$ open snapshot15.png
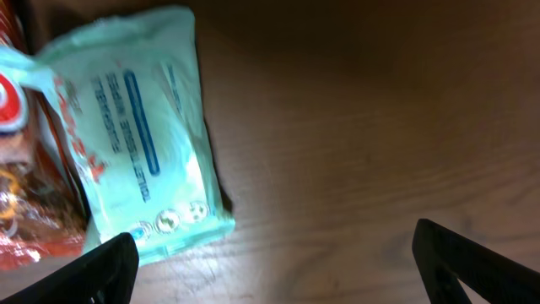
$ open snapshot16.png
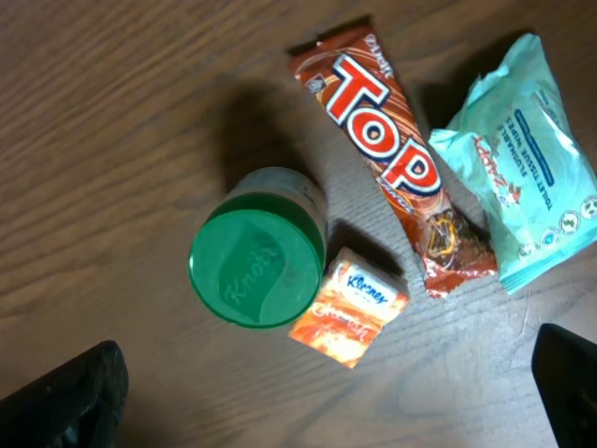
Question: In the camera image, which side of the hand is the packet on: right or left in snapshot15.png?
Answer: Left.

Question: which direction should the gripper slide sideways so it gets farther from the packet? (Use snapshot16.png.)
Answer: Left.

